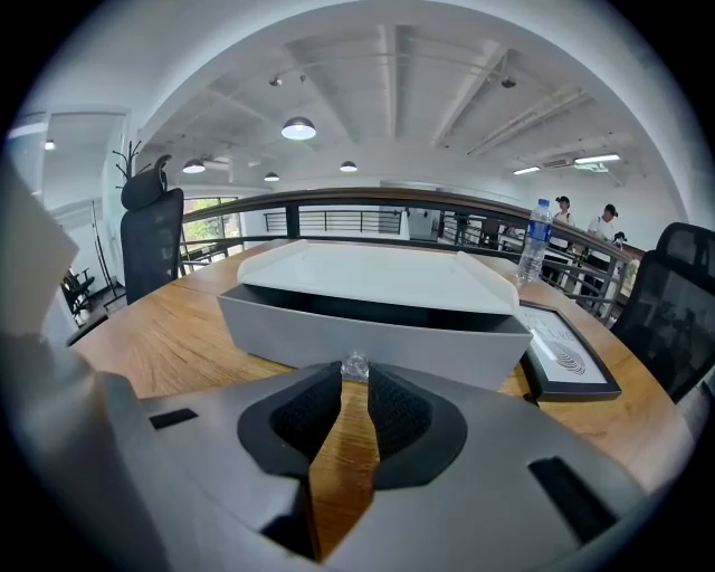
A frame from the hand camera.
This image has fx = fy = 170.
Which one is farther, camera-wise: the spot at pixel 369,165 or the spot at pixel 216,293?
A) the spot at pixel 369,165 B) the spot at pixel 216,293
A
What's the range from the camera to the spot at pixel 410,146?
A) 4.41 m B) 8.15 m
A
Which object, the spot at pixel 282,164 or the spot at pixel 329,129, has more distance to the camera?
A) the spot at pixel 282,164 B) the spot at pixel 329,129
A
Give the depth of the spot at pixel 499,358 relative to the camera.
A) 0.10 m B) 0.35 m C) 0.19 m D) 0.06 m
A
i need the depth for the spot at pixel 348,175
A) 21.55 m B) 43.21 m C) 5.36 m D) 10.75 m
C
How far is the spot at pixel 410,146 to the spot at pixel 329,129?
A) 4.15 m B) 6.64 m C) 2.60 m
C
